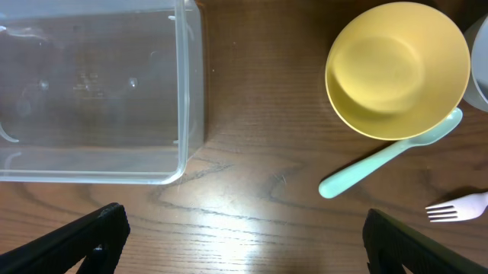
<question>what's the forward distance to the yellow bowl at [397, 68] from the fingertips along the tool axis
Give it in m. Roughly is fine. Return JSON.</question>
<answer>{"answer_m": 0.19}</answer>
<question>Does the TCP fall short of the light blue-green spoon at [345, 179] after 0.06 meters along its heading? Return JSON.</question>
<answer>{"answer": true}</answer>
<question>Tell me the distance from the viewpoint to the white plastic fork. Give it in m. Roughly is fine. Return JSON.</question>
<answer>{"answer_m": 0.26}</answer>
